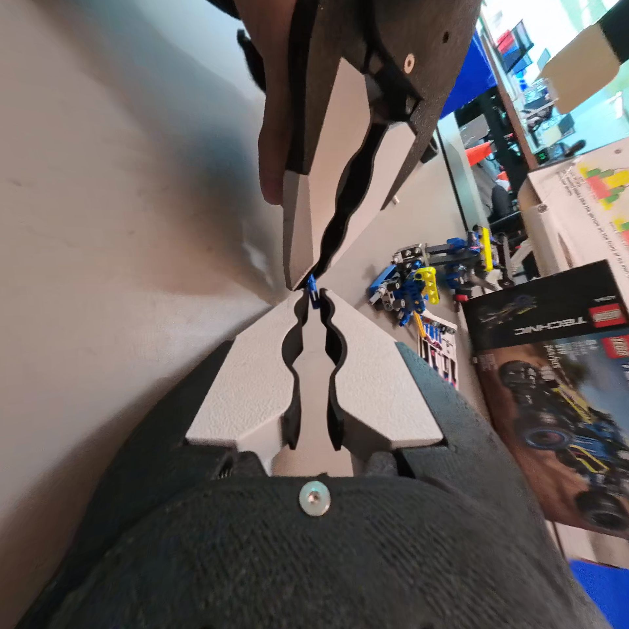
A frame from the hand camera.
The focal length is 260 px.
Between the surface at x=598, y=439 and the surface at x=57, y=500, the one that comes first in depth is the surface at x=57, y=500.
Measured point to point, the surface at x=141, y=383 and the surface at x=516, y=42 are 508.1 cm apart.
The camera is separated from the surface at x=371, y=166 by 13.2 cm.
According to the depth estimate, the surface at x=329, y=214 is 13.1 cm from the camera.
